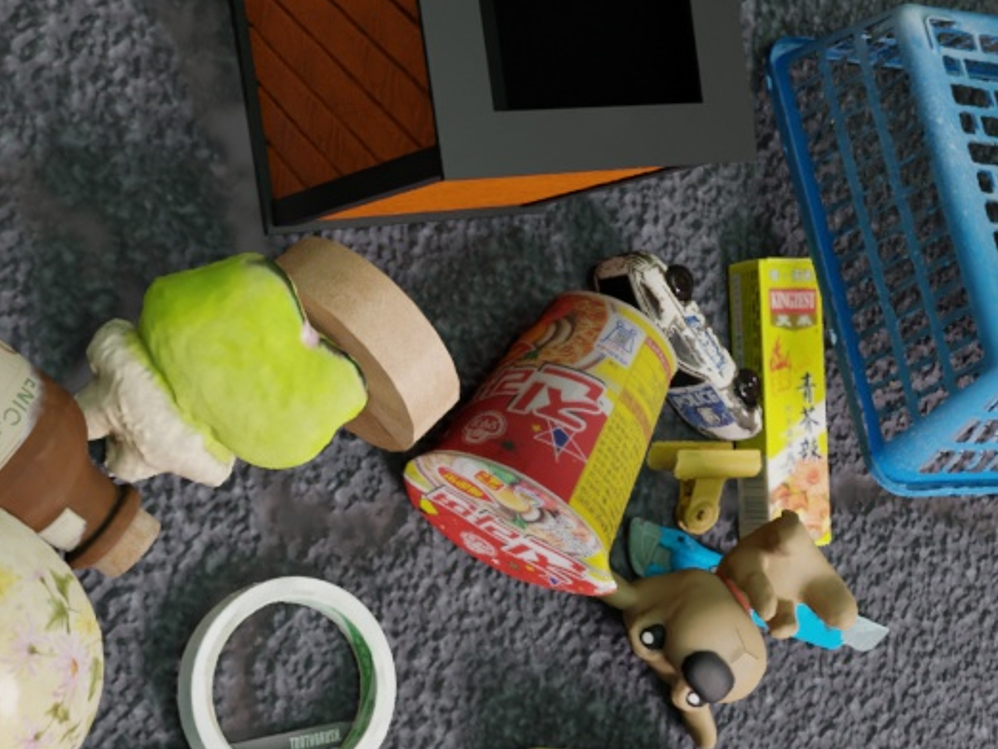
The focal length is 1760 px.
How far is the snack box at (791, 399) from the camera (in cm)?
90.3
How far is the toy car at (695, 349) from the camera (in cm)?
85.3
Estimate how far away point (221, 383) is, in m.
0.678
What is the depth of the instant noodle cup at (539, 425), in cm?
79.6
